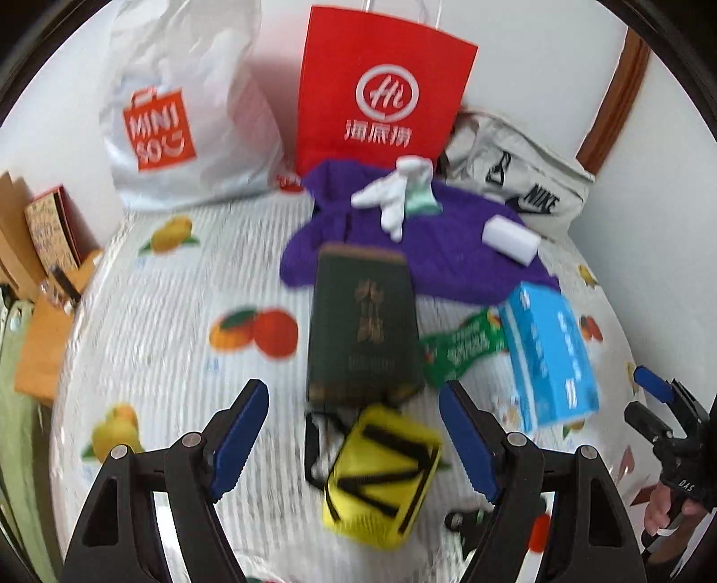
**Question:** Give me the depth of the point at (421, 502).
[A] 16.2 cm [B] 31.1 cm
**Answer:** [A] 16.2 cm

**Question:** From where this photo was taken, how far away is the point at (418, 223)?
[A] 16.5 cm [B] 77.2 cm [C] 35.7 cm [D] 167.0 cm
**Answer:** [C] 35.7 cm

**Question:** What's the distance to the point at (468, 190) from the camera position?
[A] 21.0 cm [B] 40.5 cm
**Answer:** [B] 40.5 cm

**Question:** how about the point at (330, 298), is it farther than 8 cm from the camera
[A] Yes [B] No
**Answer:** [A] Yes

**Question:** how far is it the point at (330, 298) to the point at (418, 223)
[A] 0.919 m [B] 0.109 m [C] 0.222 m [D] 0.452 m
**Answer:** [C] 0.222 m

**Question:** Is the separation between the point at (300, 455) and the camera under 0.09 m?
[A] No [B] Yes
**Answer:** [A] No

